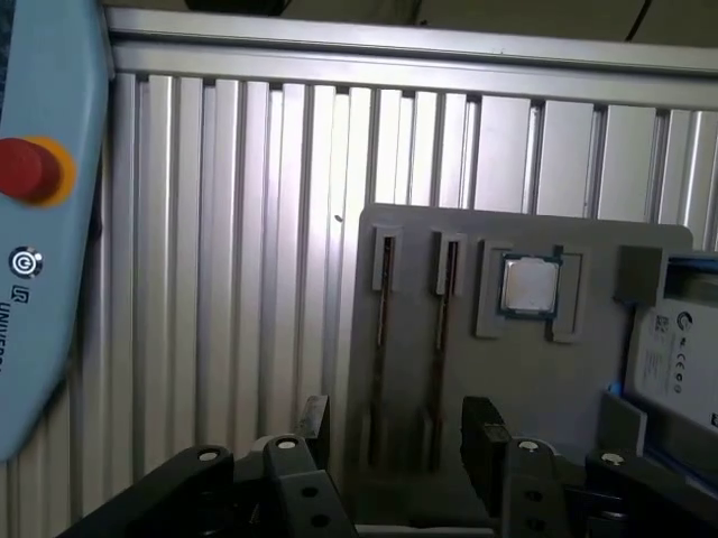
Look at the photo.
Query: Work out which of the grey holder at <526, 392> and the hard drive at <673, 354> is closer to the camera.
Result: the hard drive
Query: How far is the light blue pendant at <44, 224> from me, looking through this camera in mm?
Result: 234 mm
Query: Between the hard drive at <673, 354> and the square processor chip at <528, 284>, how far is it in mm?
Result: 82 mm
